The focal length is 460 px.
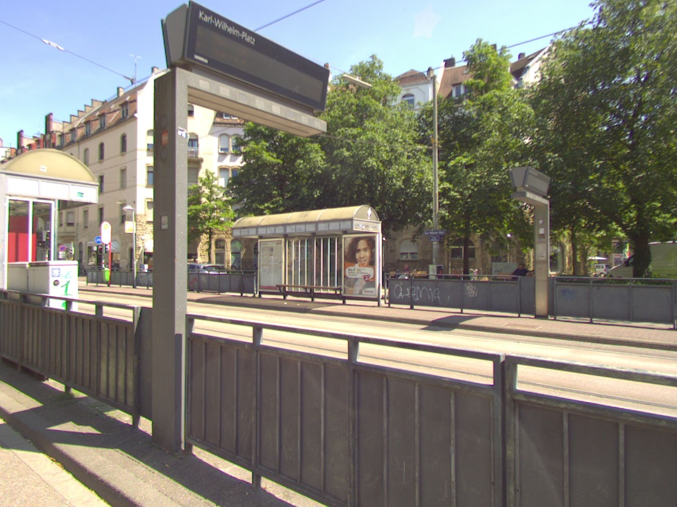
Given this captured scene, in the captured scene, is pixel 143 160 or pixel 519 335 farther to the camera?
pixel 143 160

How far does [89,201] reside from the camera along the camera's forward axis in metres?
6.88

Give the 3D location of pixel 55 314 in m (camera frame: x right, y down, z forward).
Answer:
(-2.98, 0.63, 4.57)

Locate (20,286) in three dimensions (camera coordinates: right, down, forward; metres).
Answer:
(-3.96, 0.40, 5.37)

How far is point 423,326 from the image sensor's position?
10511 millimetres

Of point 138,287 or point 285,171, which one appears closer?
point 138,287

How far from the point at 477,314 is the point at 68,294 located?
9384mm

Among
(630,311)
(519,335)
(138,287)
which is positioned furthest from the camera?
(138,287)

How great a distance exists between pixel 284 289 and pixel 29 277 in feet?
35.3

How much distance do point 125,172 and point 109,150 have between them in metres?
4.59

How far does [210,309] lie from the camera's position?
565 inches

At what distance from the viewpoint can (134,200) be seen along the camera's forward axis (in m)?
42.5

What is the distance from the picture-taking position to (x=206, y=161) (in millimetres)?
44588

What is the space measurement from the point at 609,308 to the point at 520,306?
1765 millimetres

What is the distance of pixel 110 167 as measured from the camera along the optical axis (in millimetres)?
45894

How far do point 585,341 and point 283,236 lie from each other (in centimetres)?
989

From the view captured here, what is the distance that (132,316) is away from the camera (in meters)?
12.1

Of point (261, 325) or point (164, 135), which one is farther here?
point (261, 325)

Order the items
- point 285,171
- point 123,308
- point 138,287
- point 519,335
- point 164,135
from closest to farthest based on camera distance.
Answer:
point 164,135 → point 519,335 → point 123,308 → point 138,287 → point 285,171

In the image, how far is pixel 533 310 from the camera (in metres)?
11.1

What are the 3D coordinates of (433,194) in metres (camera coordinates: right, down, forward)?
(5.11, -3.11, 25.22)

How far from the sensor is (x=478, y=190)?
21.4m

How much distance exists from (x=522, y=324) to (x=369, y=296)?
4713mm
